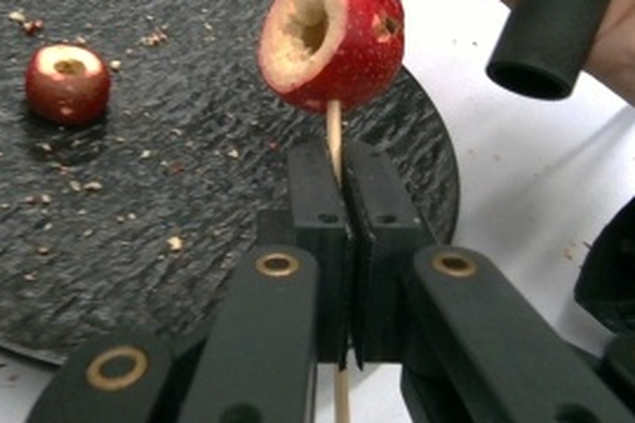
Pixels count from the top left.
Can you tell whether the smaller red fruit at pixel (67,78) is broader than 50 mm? No
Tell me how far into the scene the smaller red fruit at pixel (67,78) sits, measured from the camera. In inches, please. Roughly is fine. 7 in
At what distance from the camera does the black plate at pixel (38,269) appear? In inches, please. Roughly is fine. 5 in
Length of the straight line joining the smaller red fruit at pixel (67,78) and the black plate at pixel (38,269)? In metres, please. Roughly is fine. 0.07 m
